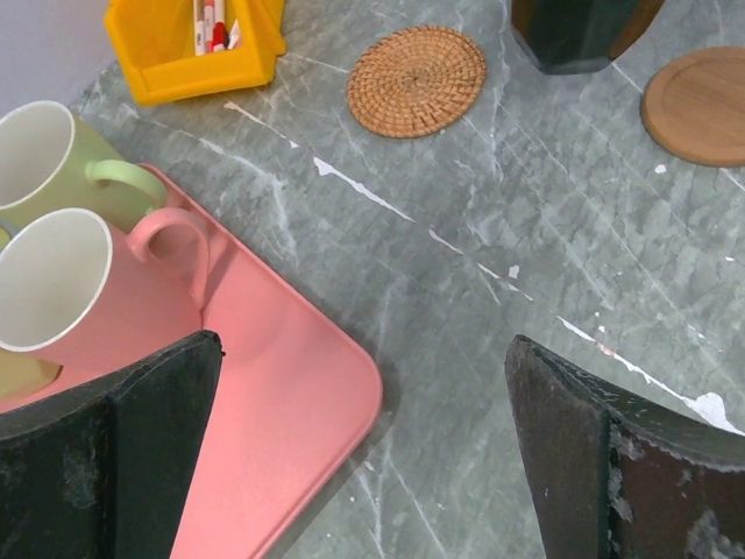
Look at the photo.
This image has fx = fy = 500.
Prompt: In the wrist camera image, does the green cup at column 20, row 163 need to be moved right or left to be at the yellow bin at column 170, row 75?
Response: Right.

Prompt: farther from the fingertips — the orange coaster at column 725, row 99 or the pink cup at column 96, row 305?
Response: The orange coaster.

Prompt: right or left: gripper position relative to the pink tray at column 297, row 402 in the photo?
Response: Right.

Prompt: With the camera as the reference point, is the yellow bin at column 170, row 75 farther or closer than the pink cup at column 96, row 305?
Response: Farther.

